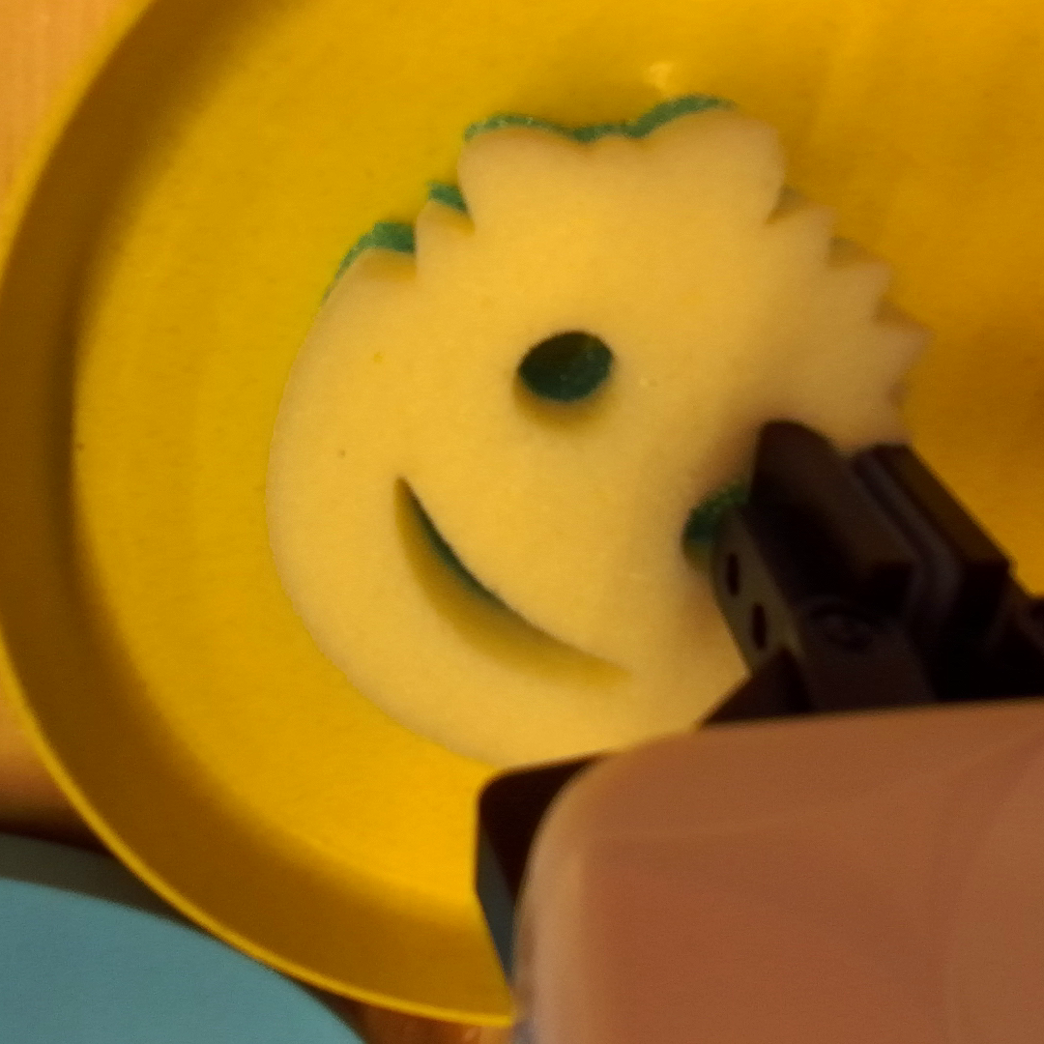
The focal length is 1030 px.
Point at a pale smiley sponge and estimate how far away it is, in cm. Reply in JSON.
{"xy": [615, 305], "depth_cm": 14.4}
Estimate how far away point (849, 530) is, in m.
0.12
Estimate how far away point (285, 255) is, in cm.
17.3
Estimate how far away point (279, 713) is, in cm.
21.6
